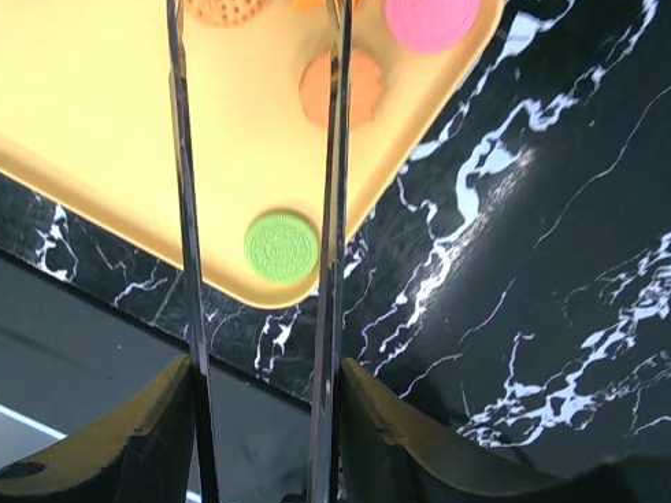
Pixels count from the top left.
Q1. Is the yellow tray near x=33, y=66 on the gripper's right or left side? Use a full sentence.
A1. Relative to my fingers, the yellow tray near x=33, y=66 is on my left.

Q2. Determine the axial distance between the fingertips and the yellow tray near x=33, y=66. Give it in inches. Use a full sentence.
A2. Along the gripper's pointing direction, the yellow tray near x=33, y=66 lies ahead of the fingertips by 7.8in.

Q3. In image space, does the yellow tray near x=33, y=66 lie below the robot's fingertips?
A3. No.

